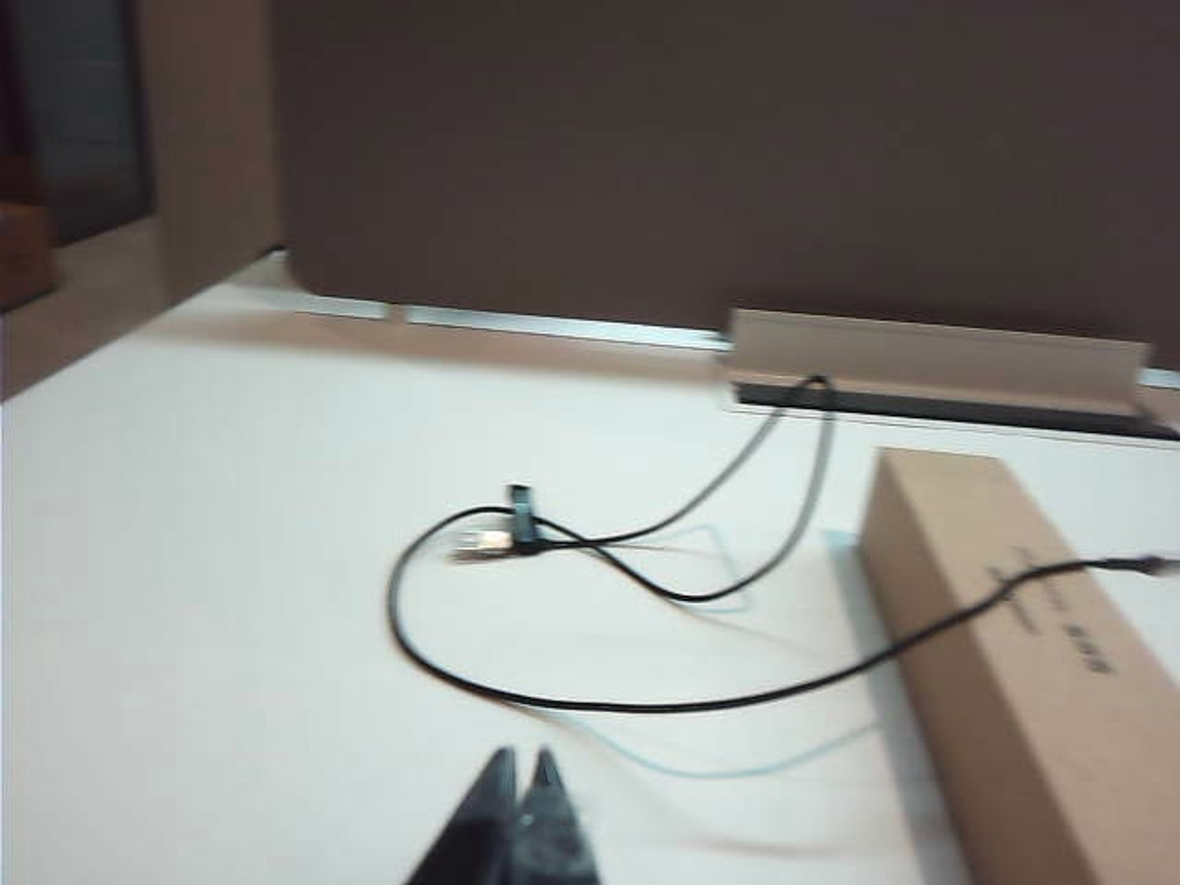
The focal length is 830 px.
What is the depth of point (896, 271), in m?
0.755
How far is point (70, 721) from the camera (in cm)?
32.5
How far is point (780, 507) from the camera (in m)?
0.530
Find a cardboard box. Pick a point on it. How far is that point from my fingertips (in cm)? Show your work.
Where the fingertips would meet: pixel (524, 780), depth ≈ 9.5 cm
Cardboard box: pixel (26, 257), depth ≈ 252.0 cm
Ahead = object depth - fingertip depth = 252.0 - 9.5 = 242.5 cm
Right of the fingertips ≈ -172.9 cm
Down from the fingertips ≈ -60.1 cm
Total distance = √(ahead² + right² + down²) = √(242.5² + (-172.9)² + (-60.1)²) = 303.8 cm
